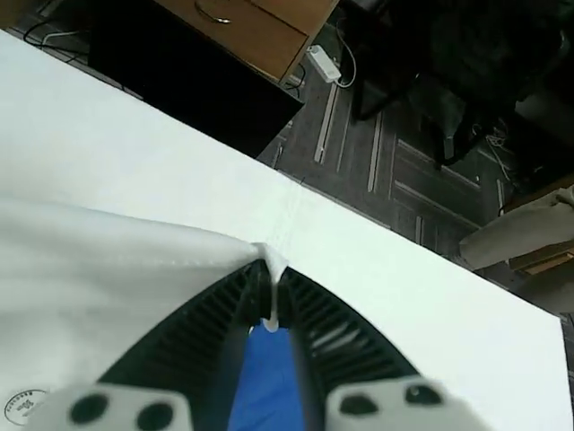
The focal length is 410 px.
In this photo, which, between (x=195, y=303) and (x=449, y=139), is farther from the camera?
(x=449, y=139)

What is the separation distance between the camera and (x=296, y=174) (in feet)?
4.897

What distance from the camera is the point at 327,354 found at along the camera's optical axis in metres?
0.091

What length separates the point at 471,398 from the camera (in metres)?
0.413

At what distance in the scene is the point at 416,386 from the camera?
7.7 cm

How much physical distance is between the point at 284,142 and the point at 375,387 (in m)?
1.487

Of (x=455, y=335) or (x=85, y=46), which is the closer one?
(x=455, y=335)

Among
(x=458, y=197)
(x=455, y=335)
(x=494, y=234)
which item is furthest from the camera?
(x=458, y=197)

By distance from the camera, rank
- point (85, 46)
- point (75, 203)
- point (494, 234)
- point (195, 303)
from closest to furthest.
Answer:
point (195, 303) → point (75, 203) → point (85, 46) → point (494, 234)

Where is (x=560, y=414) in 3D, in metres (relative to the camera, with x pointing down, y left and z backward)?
(0.231, -0.315, -0.458)

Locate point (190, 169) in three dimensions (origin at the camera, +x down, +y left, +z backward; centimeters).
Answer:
(-3.8, 8.4, -37.3)

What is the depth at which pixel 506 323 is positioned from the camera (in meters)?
0.479

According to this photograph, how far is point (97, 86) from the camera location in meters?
0.369

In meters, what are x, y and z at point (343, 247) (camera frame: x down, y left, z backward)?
(0.038, -0.063, -0.416)

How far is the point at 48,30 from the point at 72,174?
1.202m

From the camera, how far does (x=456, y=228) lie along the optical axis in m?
1.771

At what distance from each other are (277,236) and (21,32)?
1.259 m

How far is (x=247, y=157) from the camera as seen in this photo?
0.408 metres

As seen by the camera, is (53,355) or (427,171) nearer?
(53,355)

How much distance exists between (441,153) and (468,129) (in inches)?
6.20

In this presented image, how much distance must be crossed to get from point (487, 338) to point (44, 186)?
464 millimetres

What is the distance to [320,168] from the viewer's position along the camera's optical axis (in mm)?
1561

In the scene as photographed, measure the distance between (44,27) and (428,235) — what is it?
154.5 cm
